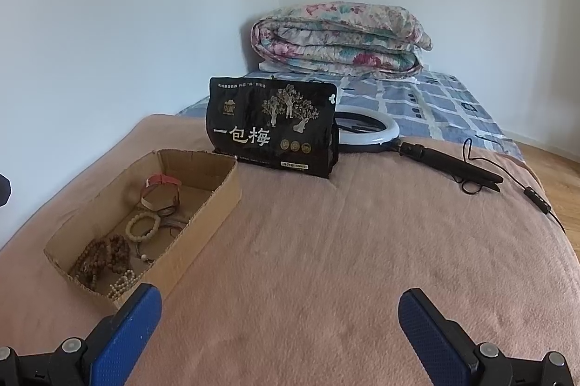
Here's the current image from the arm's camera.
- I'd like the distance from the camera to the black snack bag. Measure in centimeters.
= 46.3
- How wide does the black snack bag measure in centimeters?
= 14.8
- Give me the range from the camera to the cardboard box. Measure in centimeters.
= 32.6
